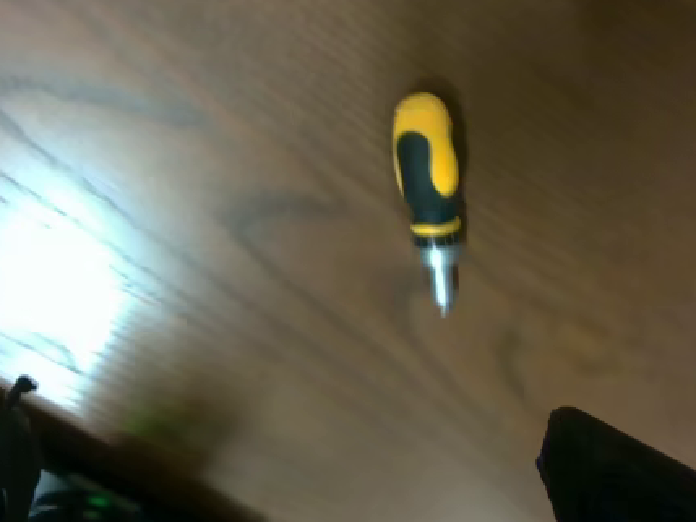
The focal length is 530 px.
Query: I need the actual distance from the surface at (250, 457) to the surface at (266, 250), not the on-screen one.
A: 21.4 centimeters B: 13.2 centimeters
Result: B
Query: Please determine how far apart the surface at (151, 276) and the surface at (446, 342) are.
A: 17.2 centimeters B: 6.2 centimeters C: 28.6 centimeters D: 10.4 centimeters
Result: A
Query: What depth would a depth sensor at the camera report for the surface at (458, 346)?
A: 65.5 centimeters B: 15.3 centimeters C: 31.6 centimeters D: 7.4 centimeters
Result: C
Query: quick check: the surface at (446, 342) or the surface at (193, 0) closer to cam?
A: the surface at (446, 342) B: the surface at (193, 0)
Result: B
Query: What is the depth value of the surface at (250, 457)?
A: 31.8 centimeters B: 14.5 centimeters
Result: A
Query: please estimate depth for the surface at (505, 175)
A: 44.5 centimeters B: 29.1 centimeters
Result: B
